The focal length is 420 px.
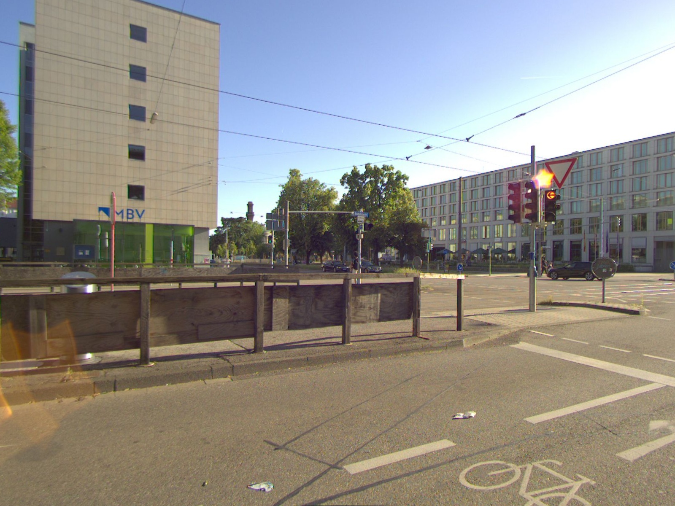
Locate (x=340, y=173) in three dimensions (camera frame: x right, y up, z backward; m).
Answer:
(0.57, 12.28, -66.57)

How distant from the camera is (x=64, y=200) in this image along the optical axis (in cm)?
3355

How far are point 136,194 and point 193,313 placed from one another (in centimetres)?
3706

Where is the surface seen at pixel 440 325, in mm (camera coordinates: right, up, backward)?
(2038, -1369, -8148)

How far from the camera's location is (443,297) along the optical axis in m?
15.2

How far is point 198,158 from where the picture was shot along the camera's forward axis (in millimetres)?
38604

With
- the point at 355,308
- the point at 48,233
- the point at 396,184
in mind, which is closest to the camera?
the point at 355,308

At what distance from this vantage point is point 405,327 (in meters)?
7.79

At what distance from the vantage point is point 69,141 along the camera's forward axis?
3374 cm

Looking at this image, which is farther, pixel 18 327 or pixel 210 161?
pixel 210 161

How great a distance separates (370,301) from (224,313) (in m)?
2.37

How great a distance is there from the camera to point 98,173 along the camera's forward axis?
34.7 m

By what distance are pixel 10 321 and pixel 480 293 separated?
15.3m

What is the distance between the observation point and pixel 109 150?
115 ft

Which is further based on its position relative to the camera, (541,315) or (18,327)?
(541,315)

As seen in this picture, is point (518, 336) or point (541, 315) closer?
point (518, 336)

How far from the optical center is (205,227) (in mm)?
39204

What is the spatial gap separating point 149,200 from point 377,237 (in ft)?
113

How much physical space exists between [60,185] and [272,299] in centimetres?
3519

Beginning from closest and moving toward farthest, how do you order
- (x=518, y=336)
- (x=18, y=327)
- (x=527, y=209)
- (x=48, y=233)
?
(x=18, y=327)
(x=518, y=336)
(x=527, y=209)
(x=48, y=233)

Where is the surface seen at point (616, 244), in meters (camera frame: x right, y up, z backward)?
(48.37, 1.42, -71.16)

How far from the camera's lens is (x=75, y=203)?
3390cm

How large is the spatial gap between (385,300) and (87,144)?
35.9 metres
